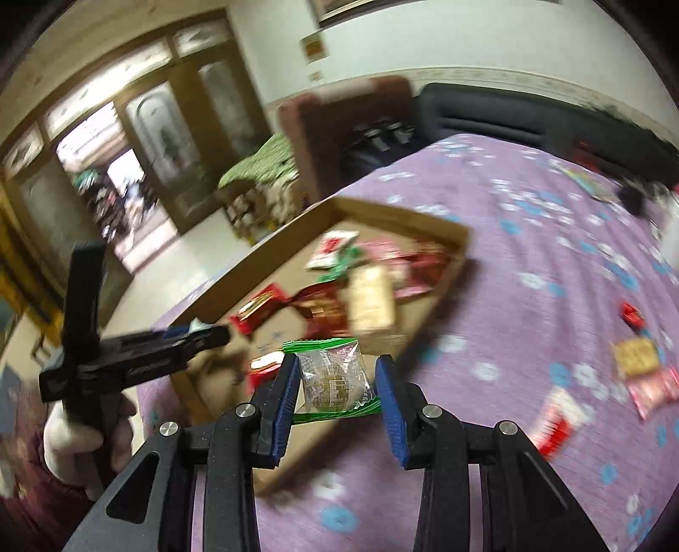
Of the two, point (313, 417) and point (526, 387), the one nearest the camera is point (313, 417).
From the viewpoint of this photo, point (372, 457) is 6.2 in away.
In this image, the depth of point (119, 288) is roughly 83.2 in.
